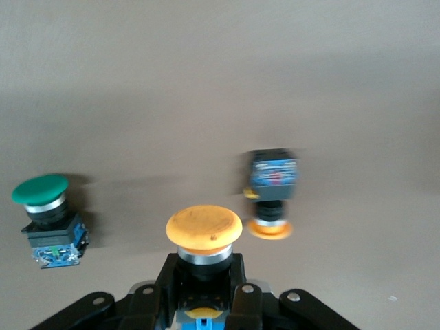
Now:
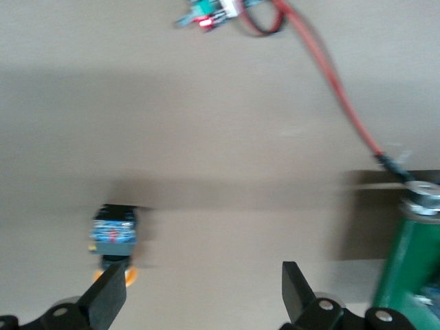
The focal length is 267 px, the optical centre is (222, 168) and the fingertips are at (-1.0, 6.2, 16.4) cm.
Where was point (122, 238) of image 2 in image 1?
[286, 179]
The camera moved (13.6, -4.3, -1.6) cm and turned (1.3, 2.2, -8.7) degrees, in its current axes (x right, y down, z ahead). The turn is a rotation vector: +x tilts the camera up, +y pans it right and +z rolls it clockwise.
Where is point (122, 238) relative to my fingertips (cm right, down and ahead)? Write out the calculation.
In image 1: (286, 179)
Lens distortion: small
With the camera's turn undone = (286, 179) rotated by (-1.3, -2.2, 8.7) degrees = (273, 194)
Parallax in x = 273 - 122 = 151 px
Pixels from centre = 273 - 222 = 51 px
Depth = (focal length * move right - pixels from centre * move ahead) / parallax = (267 * 13.6 - 51 * (-1.6)) / 151 = (3631.2 - (-81.6)) / 151 = 3712.8 / 151 = 24.6 cm
Right of the camera ~ -9.2 cm
Down from the camera ~ 6.6 cm
Offset = (right, down, depth) - fingertips = (-9.2, 6.6, 24.6) - (-1.0, 6.2, 16.4) = (-8.2, 0.4, 8.2) cm
Is that point where the fingertips would close? no
